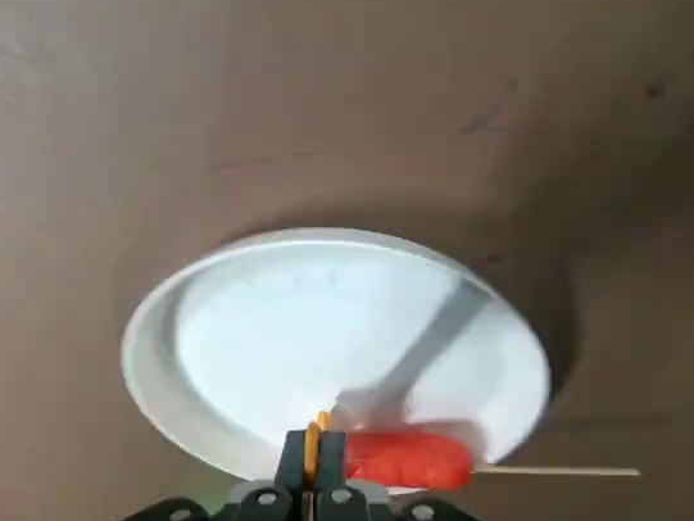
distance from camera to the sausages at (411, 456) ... 0.233 meters
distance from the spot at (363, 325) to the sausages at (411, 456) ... 0.075 meters
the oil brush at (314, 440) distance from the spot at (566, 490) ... 0.235 meters
